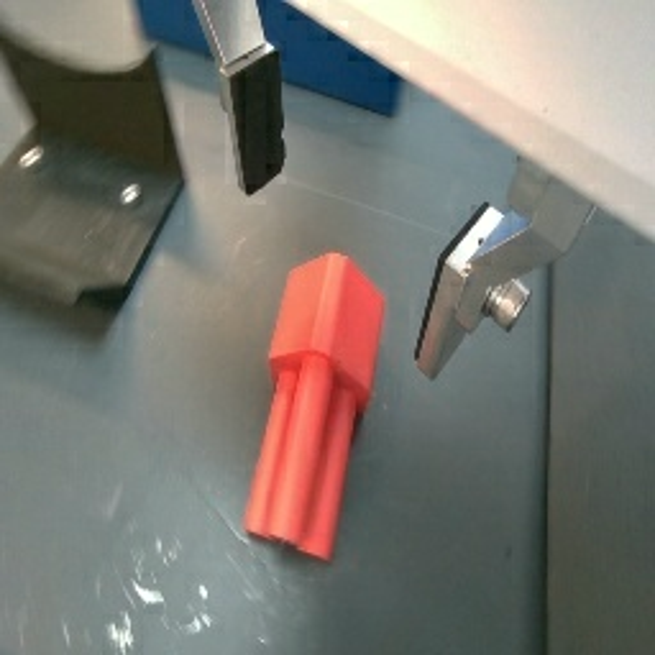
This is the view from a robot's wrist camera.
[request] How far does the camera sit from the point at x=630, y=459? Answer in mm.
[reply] Approx. 179 millimeters.
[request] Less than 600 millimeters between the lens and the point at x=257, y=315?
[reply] Yes.
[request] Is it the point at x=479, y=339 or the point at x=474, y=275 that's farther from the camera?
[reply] The point at x=479, y=339.
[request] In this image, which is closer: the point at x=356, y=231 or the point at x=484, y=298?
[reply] The point at x=484, y=298.
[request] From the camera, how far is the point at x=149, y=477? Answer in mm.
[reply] Approx. 201 millimeters.
